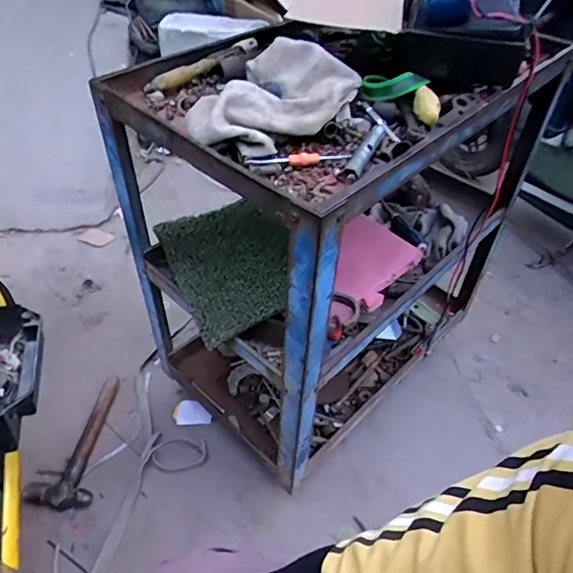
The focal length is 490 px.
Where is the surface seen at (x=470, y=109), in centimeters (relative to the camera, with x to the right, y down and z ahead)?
(23.9, -23.0, 64.8)

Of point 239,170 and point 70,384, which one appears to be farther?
point 70,384

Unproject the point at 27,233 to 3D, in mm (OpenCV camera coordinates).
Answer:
(-760, -156, 1454)

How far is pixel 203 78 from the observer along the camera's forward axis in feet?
2.351

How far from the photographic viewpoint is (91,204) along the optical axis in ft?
4.847

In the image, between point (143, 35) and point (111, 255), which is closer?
point (111, 255)

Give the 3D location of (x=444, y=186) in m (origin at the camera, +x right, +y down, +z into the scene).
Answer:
(0.330, -0.209, 1.034)

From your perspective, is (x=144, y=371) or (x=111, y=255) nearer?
(x=144, y=371)

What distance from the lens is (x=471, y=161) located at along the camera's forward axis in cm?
187.1

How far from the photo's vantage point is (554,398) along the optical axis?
119.9cm

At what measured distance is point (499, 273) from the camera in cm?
150.3

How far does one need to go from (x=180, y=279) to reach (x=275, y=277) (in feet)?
0.534

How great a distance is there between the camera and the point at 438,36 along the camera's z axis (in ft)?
2.110

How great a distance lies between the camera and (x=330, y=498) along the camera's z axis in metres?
0.975

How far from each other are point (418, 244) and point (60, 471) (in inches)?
32.79

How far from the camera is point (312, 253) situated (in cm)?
49.2

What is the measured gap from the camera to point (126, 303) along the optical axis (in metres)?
1.335

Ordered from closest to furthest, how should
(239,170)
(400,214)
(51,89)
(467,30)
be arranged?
(239,170)
(467,30)
(400,214)
(51,89)

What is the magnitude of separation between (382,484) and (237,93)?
810 millimetres

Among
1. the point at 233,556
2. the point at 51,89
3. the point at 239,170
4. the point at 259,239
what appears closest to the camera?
the point at 233,556

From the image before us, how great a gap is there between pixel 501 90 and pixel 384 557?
61.8 cm

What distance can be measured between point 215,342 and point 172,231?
24.5 cm

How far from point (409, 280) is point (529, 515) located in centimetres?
66.2
